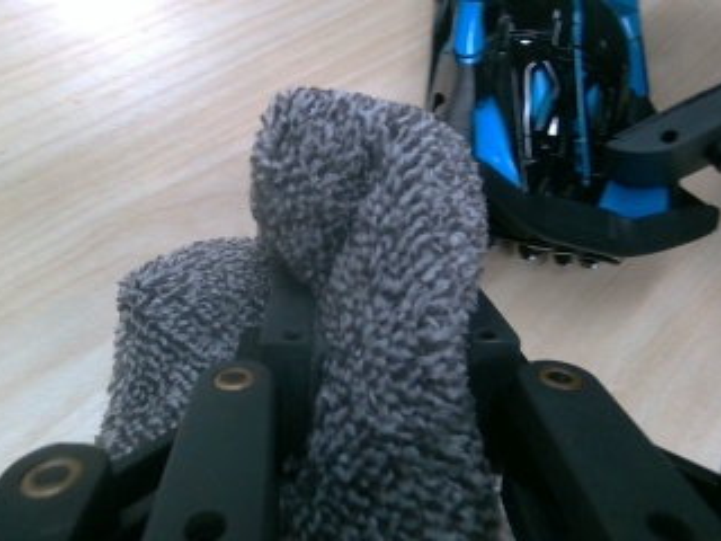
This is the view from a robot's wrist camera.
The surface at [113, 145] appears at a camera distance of 13.2 cm.
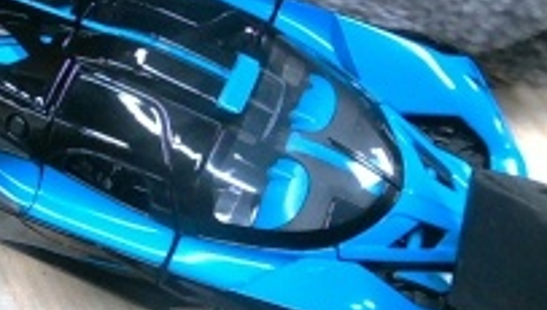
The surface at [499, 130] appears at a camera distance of 11.8 cm.
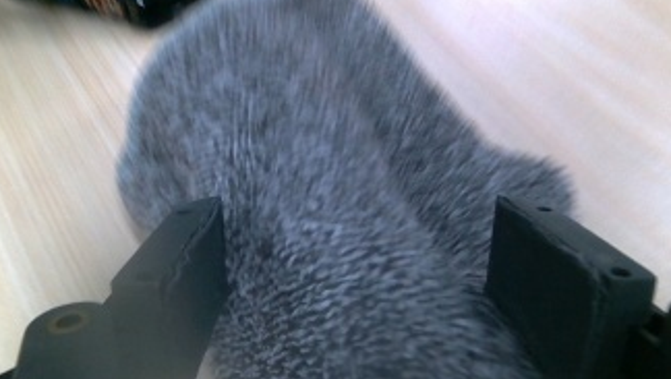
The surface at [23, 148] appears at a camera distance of 15.6 cm.
